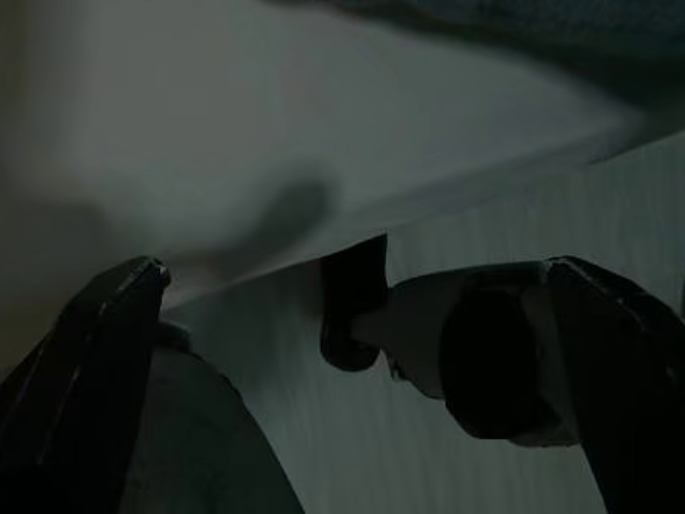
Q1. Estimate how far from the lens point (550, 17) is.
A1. ~17.1cm.

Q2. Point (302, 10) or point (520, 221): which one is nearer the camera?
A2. Point (302, 10).

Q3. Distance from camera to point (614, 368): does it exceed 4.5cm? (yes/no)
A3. Yes.

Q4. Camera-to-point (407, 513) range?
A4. ~78.9cm.

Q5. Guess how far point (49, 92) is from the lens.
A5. ~15.0cm.

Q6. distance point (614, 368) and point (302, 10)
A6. ~12.2cm.

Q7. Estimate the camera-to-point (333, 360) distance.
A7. ~69.6cm.

